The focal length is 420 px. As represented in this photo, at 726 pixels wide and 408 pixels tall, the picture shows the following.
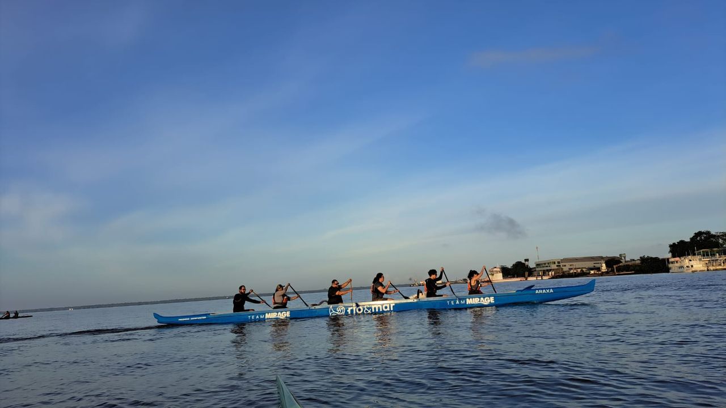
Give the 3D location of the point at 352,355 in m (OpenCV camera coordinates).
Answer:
(-0.31, 4.49, 12.60)

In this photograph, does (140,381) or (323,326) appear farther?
(323,326)

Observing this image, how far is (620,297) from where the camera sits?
96.2ft

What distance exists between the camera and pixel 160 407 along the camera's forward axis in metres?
8.45

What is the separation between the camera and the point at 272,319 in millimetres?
24797

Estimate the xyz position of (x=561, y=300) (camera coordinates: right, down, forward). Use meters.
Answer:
(12.32, 5.97, 26.36)

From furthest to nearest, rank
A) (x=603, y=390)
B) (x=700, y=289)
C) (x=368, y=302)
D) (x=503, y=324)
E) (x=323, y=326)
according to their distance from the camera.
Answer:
(x=700, y=289)
(x=368, y=302)
(x=323, y=326)
(x=503, y=324)
(x=603, y=390)

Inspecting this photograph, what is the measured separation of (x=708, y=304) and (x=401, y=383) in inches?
778

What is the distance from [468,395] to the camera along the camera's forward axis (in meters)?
7.68

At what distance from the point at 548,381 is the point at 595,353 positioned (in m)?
3.23

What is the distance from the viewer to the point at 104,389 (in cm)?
1068

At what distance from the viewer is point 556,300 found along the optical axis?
81.3 feet

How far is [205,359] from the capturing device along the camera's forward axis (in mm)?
13789

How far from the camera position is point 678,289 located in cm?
3488

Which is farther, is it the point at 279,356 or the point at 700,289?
the point at 700,289

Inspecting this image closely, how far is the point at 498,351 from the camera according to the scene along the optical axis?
1178 centimetres

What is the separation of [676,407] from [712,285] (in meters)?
38.9

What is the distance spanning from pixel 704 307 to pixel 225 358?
2066cm

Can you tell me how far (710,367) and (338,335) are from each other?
11.9m

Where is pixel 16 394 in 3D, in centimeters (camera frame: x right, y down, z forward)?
(-881, 485, 1078)

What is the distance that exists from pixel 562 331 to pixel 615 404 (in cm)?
852

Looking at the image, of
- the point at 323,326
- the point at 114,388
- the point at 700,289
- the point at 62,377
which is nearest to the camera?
the point at 114,388

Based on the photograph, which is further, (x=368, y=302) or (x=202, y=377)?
(x=368, y=302)
